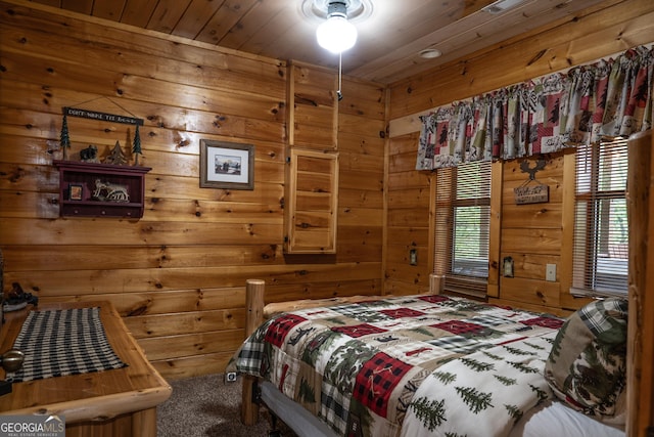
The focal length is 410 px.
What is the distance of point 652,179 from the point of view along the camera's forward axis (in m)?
0.61

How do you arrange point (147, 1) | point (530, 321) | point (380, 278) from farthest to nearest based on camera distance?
1. point (380, 278)
2. point (147, 1)
3. point (530, 321)

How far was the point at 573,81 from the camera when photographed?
260 cm

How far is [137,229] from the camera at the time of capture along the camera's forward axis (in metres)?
3.04

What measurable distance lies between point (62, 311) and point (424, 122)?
3.04 metres

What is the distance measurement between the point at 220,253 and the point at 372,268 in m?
1.57

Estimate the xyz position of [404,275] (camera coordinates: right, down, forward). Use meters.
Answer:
(0.75, 0.56, 3.96)

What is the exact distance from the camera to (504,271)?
10.1 ft

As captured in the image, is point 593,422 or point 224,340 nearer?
point 593,422

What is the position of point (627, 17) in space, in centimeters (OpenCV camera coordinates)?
(180, -120, 244)

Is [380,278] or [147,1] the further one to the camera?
[380,278]

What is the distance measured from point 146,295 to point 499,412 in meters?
2.67

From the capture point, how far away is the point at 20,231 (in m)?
2.70

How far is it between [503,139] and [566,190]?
1.96 feet

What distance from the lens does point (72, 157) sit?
282 cm

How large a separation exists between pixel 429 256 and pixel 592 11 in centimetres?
212

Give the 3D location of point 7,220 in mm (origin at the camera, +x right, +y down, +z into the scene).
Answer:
(-2082, 13, 2664)

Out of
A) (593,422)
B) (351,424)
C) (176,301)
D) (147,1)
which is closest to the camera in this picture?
(593,422)

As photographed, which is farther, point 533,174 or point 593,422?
point 533,174

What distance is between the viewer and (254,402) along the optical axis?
2438mm

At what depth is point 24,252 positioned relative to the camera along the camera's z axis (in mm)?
2711

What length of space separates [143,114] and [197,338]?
5.84ft

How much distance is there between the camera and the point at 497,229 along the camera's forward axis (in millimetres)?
3129
